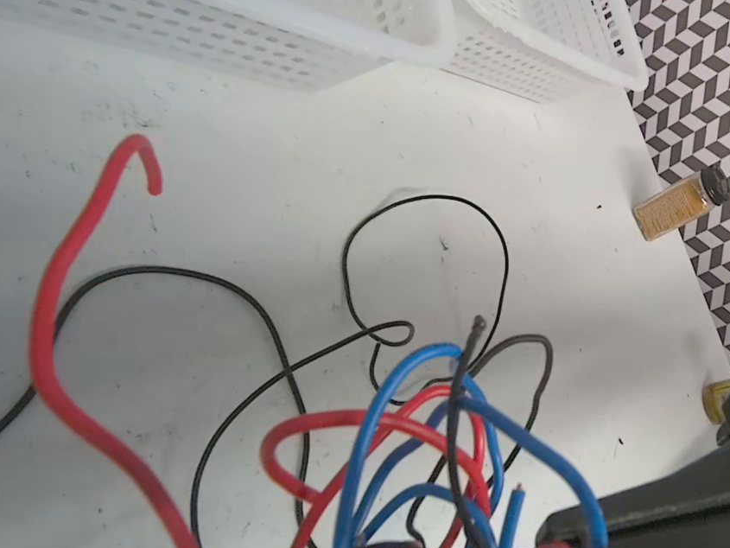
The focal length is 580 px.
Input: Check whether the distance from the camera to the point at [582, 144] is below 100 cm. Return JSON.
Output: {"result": true}
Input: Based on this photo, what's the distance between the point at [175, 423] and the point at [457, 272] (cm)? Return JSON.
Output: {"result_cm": 20.6}
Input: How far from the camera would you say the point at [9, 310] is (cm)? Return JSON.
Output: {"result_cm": 31.8}
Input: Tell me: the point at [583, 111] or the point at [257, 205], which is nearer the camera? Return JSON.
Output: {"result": "point at [257, 205]"}
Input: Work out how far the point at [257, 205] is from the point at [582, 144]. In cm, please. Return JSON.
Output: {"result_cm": 38.8}
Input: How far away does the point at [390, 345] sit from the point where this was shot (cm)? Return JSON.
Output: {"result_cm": 39.9}
